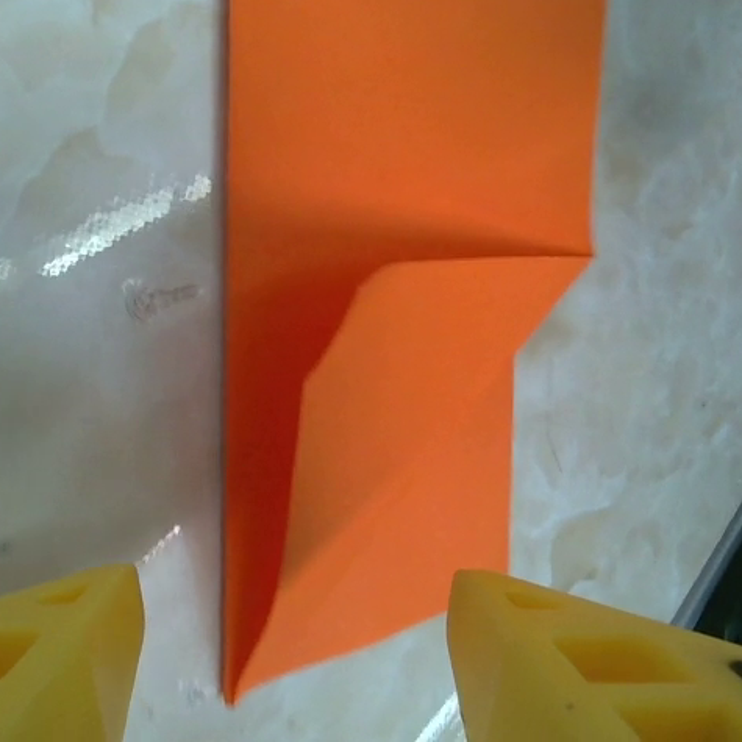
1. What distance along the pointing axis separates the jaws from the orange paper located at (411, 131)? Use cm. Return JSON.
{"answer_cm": 8.5}
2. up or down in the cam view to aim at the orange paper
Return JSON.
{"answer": "up"}
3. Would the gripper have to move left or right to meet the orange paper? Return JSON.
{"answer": "right"}
